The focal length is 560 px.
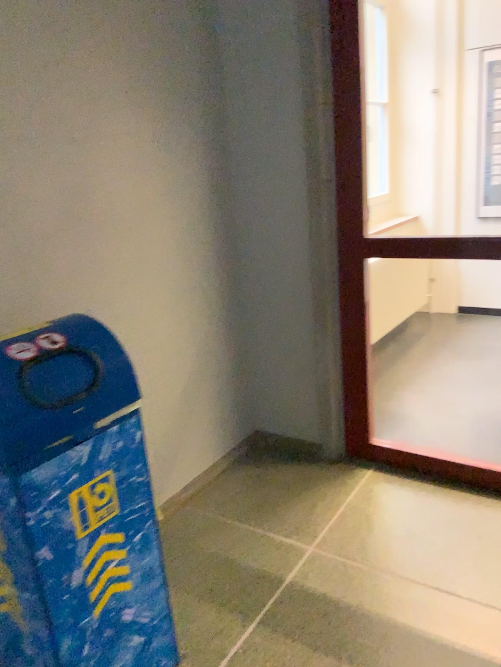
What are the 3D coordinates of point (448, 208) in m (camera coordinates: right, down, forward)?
(1.70, -1.01, 4.74)

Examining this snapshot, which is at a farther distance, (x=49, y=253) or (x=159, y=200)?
(x=159, y=200)

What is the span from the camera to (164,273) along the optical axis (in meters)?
2.35

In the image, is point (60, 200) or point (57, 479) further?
point (60, 200)

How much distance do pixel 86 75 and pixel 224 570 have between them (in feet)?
6.04

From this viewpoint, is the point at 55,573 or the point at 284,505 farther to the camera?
the point at 284,505

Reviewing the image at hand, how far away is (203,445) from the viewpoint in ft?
8.81

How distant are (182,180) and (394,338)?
262 centimetres

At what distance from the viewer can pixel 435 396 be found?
3.39 meters

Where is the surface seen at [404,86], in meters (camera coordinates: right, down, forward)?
(1.29, -2.00, 4.62)

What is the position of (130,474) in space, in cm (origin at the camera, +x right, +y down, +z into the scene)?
(-31, 39, 147)

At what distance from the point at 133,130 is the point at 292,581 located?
177 cm

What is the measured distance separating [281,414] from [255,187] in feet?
3.74

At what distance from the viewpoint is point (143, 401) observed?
7.54ft

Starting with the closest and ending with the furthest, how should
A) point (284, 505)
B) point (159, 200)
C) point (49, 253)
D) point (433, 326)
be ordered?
point (49, 253) → point (159, 200) → point (284, 505) → point (433, 326)

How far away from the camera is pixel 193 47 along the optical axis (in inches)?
94.3

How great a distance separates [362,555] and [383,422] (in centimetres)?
105

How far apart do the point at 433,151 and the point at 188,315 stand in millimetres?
3144

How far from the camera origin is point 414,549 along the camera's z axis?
2.09 metres

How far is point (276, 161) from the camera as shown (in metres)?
2.47

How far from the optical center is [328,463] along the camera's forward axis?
108 inches

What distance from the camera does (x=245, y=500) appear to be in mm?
2502

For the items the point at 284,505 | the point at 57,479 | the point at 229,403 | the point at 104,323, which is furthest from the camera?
the point at 229,403
